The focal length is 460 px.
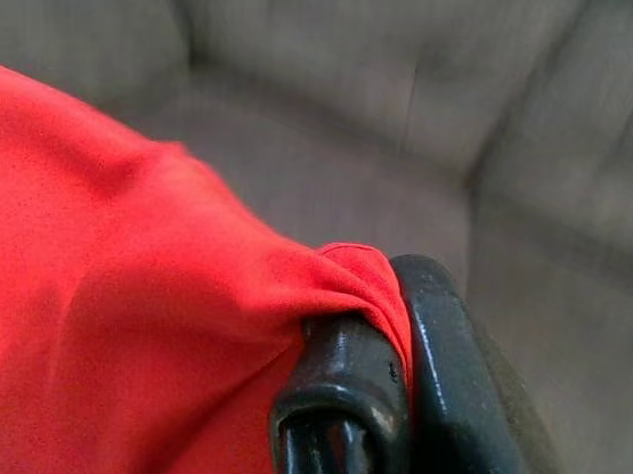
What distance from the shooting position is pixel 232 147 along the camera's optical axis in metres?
0.570

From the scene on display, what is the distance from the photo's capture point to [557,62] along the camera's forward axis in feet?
2.089

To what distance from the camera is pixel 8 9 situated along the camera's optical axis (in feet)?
1.477

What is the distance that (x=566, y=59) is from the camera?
0.634m

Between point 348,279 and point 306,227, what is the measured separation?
44.3 cm

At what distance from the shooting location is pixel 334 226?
0.533 meters

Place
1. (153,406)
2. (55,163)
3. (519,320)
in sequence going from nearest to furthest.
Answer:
(153,406) < (55,163) < (519,320)

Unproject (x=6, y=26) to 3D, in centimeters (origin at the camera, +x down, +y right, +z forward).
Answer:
(-20.9, -30.8, 44.4)

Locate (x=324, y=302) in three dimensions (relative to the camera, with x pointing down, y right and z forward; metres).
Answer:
(0.009, 0.001, 0.066)

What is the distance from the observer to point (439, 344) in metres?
0.063

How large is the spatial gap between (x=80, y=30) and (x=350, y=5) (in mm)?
342

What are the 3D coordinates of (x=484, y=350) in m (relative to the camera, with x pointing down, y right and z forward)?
(0.016, 0.023, 0.064)

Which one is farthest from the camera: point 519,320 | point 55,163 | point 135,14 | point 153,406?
point 135,14

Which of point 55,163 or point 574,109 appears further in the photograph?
point 574,109

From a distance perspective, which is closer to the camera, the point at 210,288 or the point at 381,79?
the point at 210,288

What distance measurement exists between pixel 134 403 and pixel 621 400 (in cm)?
57.3

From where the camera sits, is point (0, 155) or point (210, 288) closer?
point (210, 288)

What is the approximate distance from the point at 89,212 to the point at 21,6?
1.564 ft

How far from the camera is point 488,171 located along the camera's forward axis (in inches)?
28.12

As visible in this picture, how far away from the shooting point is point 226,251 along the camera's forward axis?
7.9 cm

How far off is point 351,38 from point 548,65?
0.901 ft

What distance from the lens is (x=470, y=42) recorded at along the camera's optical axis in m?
0.640
